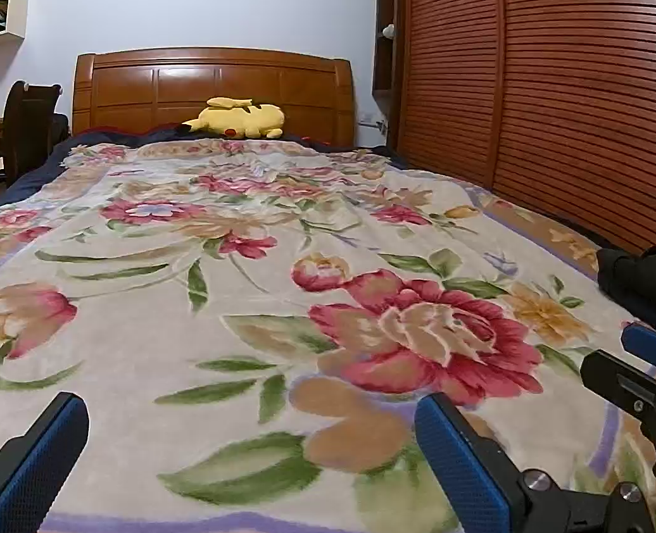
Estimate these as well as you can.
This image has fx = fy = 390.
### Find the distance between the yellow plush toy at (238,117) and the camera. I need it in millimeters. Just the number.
1644

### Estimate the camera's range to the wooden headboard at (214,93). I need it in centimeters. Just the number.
173.7

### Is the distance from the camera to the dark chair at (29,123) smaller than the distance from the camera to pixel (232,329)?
No

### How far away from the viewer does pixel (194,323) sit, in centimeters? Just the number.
36.6

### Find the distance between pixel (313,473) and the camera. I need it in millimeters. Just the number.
219

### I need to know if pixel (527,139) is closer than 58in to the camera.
Yes

